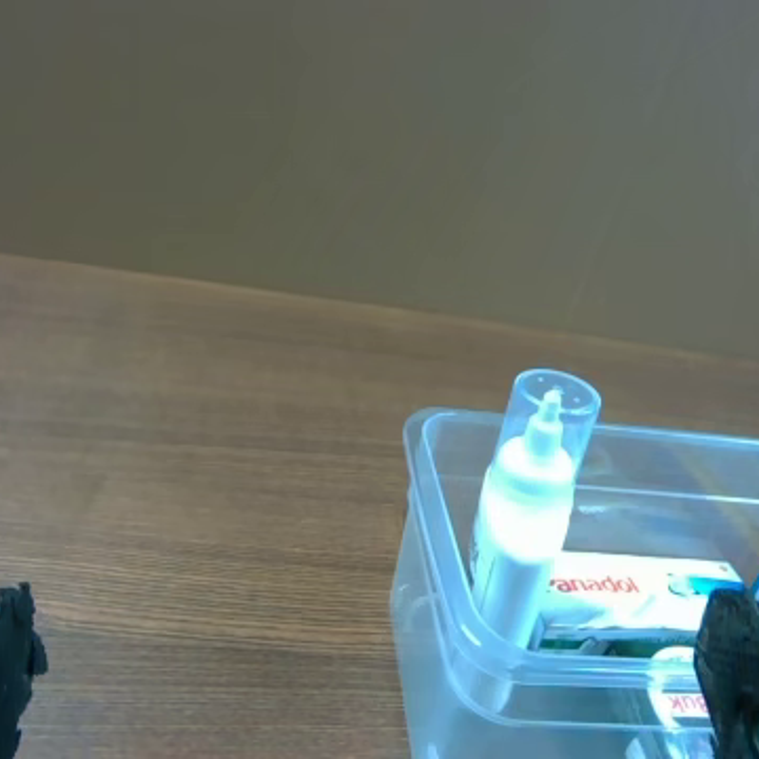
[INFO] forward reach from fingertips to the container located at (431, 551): 11 centimetres
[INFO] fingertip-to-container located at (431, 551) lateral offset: 2 centimetres right
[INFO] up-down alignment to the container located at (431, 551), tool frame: 8 centimetres down
